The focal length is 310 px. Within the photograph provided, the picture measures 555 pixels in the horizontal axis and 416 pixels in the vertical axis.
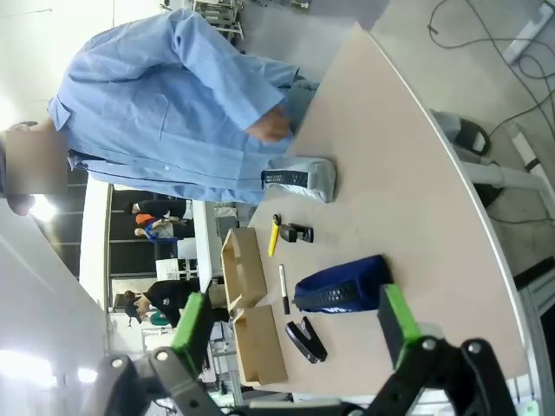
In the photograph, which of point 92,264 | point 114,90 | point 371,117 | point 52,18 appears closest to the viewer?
point 371,117

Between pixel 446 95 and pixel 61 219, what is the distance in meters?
5.82

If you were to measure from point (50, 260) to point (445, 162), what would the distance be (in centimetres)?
341.7

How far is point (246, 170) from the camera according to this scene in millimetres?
850

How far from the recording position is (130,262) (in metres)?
5.04

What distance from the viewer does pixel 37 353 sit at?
2.00m

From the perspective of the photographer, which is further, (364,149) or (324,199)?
(324,199)

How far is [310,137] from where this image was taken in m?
0.68

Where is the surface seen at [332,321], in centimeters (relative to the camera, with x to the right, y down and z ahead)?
(10.9, 21.7, 60.2)

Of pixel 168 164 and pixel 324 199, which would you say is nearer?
pixel 324 199

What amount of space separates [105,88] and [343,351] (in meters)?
0.78

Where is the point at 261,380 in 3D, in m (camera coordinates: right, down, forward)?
(-0.049, 0.477, 0.806)

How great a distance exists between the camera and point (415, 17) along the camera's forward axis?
1.23 m

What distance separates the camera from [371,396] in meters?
0.48

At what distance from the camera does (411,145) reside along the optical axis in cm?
40.1

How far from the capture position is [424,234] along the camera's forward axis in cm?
38.6

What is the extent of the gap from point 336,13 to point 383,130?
188.6 cm

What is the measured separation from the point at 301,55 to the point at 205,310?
8.619 feet

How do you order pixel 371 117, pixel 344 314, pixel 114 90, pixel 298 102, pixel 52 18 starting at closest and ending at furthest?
1. pixel 371 117
2. pixel 344 314
3. pixel 114 90
4. pixel 298 102
5. pixel 52 18

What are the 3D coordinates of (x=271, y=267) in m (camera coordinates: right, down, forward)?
(-0.020, 0.159, 0.921)

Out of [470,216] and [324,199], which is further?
[324,199]

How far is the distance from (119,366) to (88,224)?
229.12 inches

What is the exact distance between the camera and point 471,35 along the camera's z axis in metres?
0.98
